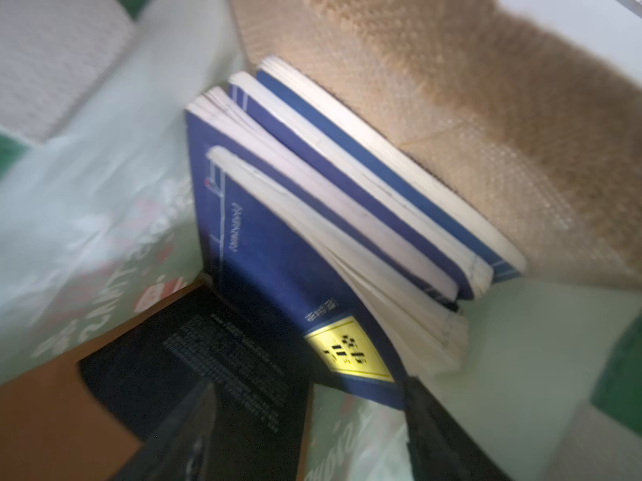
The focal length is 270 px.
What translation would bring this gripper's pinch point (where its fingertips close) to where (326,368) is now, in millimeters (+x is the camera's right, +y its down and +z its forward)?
(6, 31, 89)

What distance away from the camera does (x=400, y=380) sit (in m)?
0.123

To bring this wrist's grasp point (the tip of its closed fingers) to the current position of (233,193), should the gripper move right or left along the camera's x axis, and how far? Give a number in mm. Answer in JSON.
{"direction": "left", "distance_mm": 36}

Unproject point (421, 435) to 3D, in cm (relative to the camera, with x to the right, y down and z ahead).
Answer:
(3.0, 5.5, 8.3)

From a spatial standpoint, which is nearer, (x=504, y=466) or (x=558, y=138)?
(x=558, y=138)

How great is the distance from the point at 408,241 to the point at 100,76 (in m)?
0.111

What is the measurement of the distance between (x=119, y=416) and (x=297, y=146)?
0.522 feet

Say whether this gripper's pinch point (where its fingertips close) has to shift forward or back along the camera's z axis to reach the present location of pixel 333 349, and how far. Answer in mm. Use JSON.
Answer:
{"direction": "forward", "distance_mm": 61}

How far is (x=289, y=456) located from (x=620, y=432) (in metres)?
0.170

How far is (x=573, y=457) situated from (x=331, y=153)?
110mm

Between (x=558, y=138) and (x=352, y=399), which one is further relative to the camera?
(x=352, y=399)

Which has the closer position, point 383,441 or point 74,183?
point 74,183

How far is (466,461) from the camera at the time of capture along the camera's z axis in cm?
6.4

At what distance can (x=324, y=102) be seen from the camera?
0.335 feet

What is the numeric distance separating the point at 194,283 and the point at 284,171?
0.167 metres

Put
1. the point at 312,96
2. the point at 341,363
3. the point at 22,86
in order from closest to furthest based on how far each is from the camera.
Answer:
the point at 22,86 < the point at 312,96 < the point at 341,363

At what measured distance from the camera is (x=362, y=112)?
9.9 centimetres

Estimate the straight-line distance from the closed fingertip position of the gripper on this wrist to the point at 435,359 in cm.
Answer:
5.3

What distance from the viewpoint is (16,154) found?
0.206 feet

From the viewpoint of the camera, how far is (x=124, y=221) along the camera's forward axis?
10.8 cm

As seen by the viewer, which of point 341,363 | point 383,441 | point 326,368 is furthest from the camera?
point 326,368

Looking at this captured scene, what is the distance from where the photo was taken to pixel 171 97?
0.092 meters

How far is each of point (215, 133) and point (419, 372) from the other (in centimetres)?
12.4

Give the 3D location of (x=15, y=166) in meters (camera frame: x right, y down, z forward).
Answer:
(-0.074, -0.017, 0.062)

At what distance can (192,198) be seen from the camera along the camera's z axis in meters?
0.141

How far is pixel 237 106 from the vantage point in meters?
0.106

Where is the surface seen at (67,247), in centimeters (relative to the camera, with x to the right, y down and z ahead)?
(-9.1, 0.2, 9.3)
